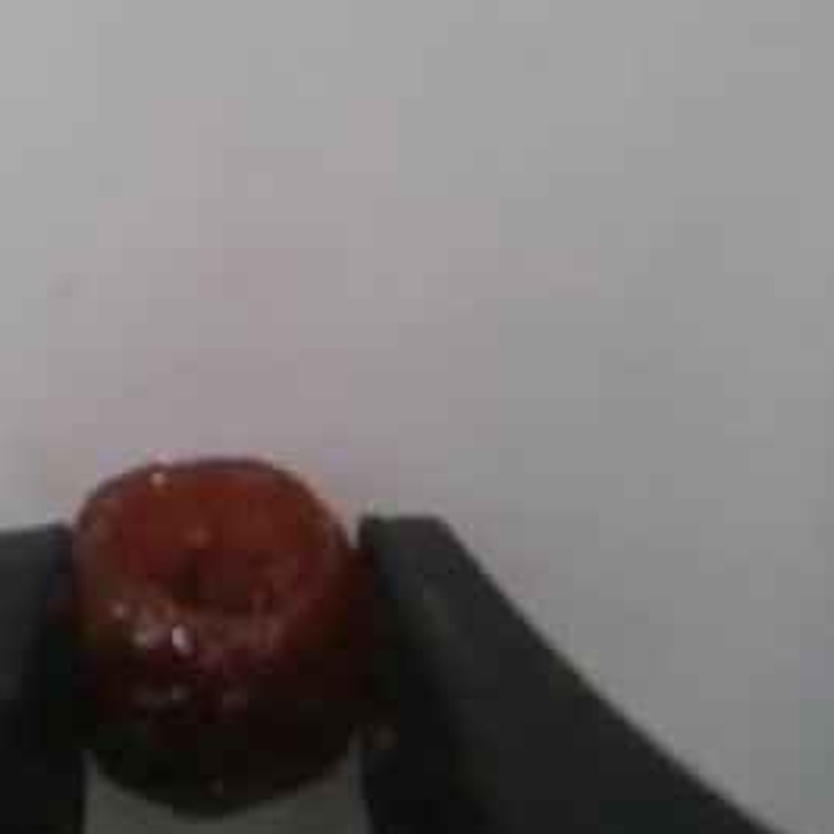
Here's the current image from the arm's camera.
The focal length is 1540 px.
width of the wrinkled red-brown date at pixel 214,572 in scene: 20 mm
